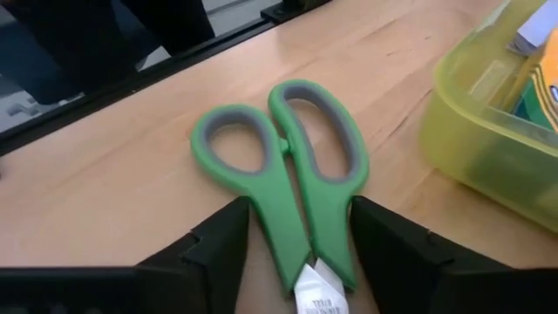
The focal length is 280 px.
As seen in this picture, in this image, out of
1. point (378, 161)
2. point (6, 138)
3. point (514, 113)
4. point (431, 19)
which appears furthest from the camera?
point (431, 19)

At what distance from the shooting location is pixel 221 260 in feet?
0.220

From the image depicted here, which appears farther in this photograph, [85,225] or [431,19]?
[431,19]

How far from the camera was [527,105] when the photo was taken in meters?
0.101

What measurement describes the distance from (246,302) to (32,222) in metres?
0.102

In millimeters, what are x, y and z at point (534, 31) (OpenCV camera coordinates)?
(146, -72, 157)

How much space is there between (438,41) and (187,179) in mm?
176

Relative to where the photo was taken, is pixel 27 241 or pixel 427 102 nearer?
pixel 27 241

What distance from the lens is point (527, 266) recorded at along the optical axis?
0.096 m

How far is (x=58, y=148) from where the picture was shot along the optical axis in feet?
0.489

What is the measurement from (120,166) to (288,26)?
0.146m

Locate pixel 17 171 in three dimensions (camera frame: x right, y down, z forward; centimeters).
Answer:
(-13.2, 0.6, 14.1)

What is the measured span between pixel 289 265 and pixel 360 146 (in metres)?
0.060

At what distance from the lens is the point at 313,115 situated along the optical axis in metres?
0.146

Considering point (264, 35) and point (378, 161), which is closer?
point (378, 161)

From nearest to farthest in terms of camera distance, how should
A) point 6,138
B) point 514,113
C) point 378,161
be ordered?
1. point 514,113
2. point 378,161
3. point 6,138

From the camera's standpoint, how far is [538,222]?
103 millimetres

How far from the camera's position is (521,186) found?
0.097 metres

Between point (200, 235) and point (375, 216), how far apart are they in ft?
0.169

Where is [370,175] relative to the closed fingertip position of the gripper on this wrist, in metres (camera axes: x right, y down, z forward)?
(0.031, -0.011, 0.015)

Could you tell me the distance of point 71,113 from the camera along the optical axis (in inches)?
6.56

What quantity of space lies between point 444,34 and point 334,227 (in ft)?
0.534

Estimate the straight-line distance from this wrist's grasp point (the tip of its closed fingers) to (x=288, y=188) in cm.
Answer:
0.9

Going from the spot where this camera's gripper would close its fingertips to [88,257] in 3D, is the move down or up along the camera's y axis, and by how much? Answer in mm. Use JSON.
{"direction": "down", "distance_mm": 21}

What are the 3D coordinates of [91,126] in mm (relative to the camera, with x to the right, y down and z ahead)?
(-105, -19, 158)

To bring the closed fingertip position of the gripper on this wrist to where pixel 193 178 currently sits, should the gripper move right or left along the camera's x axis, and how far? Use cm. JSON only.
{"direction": "left", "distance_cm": 4.9}

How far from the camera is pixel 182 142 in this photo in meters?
0.145
